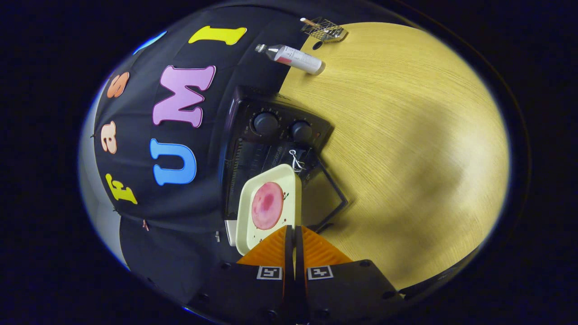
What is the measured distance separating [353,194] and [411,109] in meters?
0.186

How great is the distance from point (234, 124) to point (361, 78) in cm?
25.2

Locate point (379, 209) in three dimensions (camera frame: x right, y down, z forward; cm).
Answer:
(13.2, 7.3, 19.2)

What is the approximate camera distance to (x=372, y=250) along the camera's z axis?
0.186 metres

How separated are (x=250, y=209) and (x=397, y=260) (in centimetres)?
27.3

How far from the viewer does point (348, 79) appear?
9.43 inches

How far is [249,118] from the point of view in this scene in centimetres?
19.6

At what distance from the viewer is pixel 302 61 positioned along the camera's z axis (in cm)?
27.3

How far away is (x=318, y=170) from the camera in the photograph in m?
0.308

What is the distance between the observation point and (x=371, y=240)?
0.633 ft

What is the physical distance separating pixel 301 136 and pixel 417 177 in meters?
0.191

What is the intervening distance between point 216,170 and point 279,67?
0.721m

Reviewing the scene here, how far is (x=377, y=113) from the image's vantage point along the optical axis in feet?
0.644

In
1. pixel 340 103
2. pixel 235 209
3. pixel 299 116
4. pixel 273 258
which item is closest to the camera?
pixel 273 258

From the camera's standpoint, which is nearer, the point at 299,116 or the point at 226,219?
the point at 299,116

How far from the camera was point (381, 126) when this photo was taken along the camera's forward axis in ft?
0.634

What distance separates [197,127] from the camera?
0.599m

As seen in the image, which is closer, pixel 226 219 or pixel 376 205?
pixel 376 205

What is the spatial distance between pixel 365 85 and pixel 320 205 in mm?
292

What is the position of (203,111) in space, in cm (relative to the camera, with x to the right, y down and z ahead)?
(-43.1, -31.3, 56.8)

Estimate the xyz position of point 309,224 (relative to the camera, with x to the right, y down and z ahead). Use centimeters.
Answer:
(3.9, 15.5, 33.1)

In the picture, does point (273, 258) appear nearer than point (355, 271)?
No

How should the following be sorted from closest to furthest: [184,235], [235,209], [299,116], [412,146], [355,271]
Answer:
[355,271] → [412,146] → [299,116] → [235,209] → [184,235]
